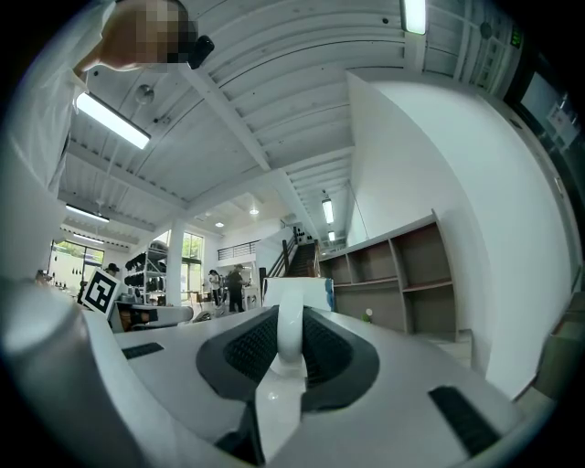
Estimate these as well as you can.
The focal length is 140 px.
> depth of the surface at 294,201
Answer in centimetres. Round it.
Depth: 288 cm.
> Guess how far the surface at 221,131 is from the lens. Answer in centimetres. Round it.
139 cm from the camera.
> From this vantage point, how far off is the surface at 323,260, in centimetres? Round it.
It's 111 cm away.
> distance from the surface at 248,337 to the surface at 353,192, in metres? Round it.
Best guess: 3.07 m.
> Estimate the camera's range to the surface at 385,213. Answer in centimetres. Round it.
It's 131 cm away.
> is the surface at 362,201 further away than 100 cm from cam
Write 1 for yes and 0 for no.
1
